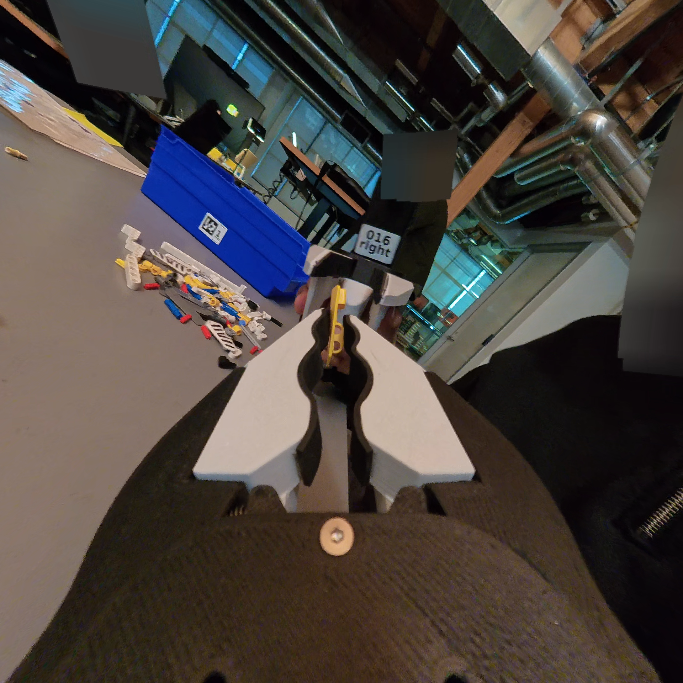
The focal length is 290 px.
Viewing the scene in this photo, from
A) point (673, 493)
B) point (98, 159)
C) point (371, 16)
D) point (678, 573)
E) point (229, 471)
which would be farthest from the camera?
point (371, 16)

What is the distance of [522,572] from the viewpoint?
46mm

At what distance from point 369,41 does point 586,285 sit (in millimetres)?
4083

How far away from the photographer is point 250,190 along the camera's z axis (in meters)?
4.359

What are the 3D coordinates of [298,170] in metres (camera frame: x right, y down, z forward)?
(-0.276, -1.113, 1.862)

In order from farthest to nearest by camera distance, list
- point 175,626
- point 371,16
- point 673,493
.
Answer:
1. point 371,16
2. point 673,493
3. point 175,626

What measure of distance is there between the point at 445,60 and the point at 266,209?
4134mm

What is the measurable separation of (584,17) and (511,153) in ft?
3.327

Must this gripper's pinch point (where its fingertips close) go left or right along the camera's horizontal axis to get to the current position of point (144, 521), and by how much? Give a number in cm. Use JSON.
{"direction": "left", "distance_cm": 3.8}

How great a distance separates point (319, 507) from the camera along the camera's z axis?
0.190 meters

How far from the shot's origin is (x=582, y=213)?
9.523 feet

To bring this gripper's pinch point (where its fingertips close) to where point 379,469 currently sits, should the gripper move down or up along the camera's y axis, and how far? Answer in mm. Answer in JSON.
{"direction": "down", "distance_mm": 46}

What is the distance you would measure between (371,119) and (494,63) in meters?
3.066

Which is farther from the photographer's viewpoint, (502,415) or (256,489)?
(502,415)

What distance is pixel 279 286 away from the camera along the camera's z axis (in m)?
0.452

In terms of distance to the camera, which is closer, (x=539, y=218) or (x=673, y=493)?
(x=673, y=493)

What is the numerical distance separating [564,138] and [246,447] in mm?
3004

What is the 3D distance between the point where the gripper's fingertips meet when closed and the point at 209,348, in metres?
0.149

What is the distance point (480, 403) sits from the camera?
0.318 m

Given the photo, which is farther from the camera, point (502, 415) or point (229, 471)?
point (502, 415)

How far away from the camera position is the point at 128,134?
1.808m

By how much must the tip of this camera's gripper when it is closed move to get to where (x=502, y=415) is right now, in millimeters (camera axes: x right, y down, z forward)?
(164, 90, 140)

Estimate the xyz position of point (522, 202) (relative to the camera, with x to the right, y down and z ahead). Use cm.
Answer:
(211.5, -162.5, 334.4)

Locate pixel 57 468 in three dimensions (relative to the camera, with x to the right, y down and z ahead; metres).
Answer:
(-0.112, 0.050, 0.113)

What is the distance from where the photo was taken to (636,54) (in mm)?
2201

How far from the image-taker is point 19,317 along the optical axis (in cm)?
15.2

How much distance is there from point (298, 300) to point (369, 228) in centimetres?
10.1
